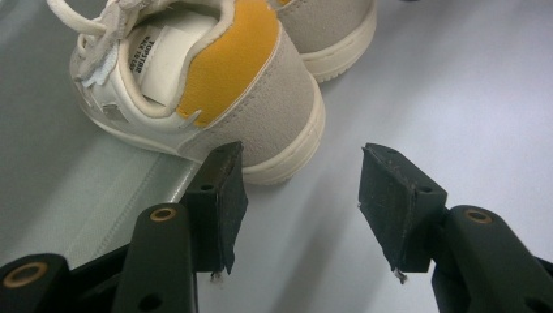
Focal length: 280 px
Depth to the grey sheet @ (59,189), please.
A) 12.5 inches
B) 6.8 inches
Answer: B
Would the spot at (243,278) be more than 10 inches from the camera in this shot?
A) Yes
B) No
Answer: B
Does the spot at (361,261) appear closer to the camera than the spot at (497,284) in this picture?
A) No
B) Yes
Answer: A
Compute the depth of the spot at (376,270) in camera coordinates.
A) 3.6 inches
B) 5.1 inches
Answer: B
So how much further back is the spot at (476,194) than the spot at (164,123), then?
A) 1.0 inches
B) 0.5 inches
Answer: A
